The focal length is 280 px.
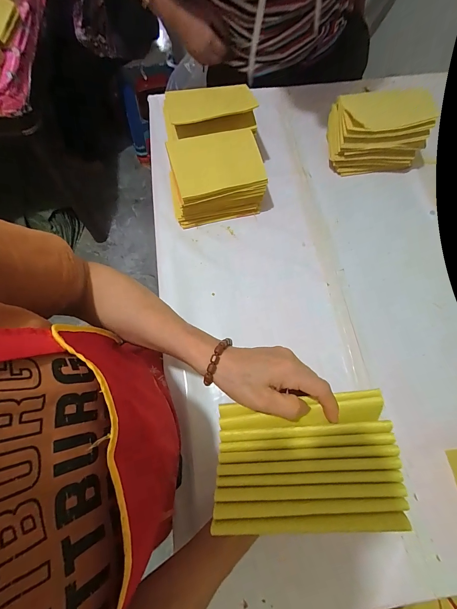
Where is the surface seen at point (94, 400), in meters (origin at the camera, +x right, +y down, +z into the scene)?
(-0.098, 0.070, 0.206)

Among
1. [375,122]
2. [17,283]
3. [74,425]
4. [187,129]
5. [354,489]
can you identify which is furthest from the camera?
[375,122]

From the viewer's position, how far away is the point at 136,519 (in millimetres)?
196

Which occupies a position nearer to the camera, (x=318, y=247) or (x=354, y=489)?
(x=354, y=489)

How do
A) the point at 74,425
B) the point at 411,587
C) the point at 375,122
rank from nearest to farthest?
1. the point at 74,425
2. the point at 411,587
3. the point at 375,122

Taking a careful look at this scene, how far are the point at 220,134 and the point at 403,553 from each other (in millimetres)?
708

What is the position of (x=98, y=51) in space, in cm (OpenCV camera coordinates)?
(-56.3, -109.8, 122.2)

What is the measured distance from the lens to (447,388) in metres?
0.445

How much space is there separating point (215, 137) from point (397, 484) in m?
0.564

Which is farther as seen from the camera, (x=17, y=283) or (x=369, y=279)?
(x=369, y=279)

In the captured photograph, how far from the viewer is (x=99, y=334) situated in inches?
11.47

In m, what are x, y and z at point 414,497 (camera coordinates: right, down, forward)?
(0.258, 0.267, 0.392)

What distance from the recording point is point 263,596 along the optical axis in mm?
359

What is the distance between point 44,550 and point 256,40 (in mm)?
911

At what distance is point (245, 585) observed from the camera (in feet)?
1.202

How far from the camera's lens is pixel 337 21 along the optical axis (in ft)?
2.253

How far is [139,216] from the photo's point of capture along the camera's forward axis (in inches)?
66.91

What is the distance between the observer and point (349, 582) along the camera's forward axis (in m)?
0.358

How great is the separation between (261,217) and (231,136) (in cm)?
15.7

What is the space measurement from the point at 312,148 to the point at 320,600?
0.791 metres

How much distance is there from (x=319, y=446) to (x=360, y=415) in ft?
0.166

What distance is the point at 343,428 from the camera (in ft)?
0.870
